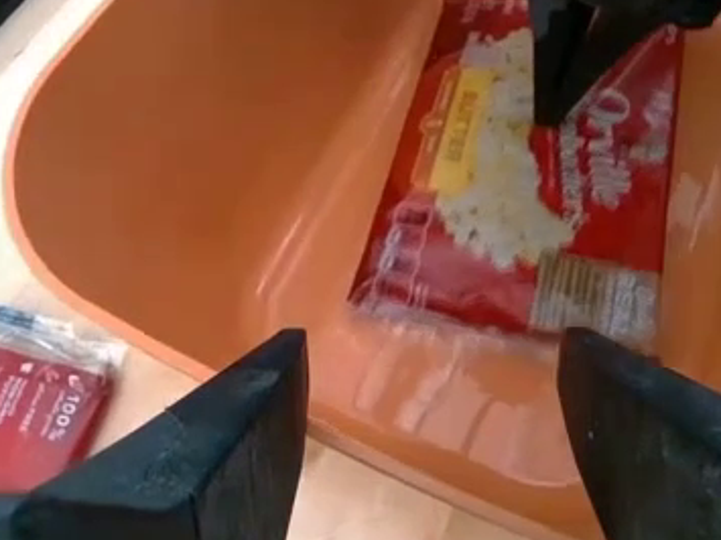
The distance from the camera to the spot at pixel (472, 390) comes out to 21.7 cm.
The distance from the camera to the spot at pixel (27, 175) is 15.1 cm.
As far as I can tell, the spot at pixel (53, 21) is 33.5 cm from the camera.
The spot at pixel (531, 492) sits 20.4 cm from the camera.
